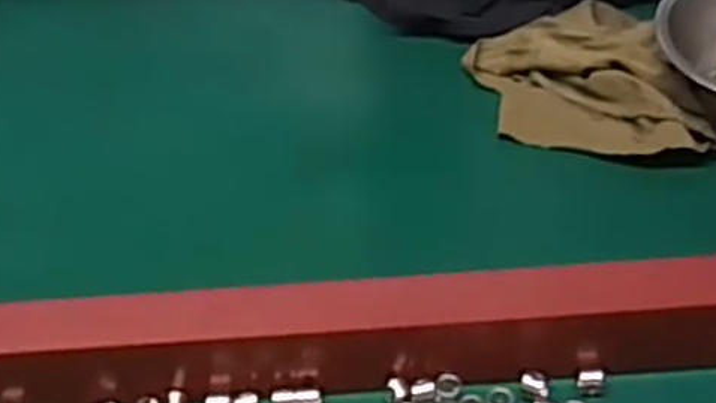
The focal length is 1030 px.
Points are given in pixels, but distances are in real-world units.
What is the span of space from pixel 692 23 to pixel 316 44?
23.6 centimetres

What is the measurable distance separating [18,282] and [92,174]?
0.072 m

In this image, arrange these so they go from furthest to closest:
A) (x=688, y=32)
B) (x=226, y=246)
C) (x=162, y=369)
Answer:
(x=226, y=246), (x=688, y=32), (x=162, y=369)

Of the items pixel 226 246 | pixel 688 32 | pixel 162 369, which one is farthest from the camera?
pixel 226 246

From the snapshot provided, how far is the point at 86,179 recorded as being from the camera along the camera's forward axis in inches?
22.59

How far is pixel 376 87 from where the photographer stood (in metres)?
0.626

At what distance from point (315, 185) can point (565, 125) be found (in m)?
0.167

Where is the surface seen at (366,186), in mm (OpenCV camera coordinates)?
(5, -9, 609)

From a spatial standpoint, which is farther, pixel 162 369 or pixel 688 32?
pixel 688 32

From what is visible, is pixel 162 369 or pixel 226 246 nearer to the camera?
pixel 162 369

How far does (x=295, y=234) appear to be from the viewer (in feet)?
1.964

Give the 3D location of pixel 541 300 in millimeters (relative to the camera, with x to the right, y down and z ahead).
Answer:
(69, 37, 387)

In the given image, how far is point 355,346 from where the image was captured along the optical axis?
1.347 ft

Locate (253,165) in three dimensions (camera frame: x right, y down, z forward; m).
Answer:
(-0.060, -0.021, 0.604)

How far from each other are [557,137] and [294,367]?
0.595 ft

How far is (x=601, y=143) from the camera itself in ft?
1.609

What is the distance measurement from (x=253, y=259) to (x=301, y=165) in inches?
2.43

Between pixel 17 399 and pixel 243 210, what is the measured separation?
0.207 metres

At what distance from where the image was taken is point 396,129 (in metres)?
0.615

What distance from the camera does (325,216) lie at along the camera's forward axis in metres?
0.603

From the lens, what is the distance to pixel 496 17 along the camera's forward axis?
59.7 cm

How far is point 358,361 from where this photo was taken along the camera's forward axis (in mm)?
407
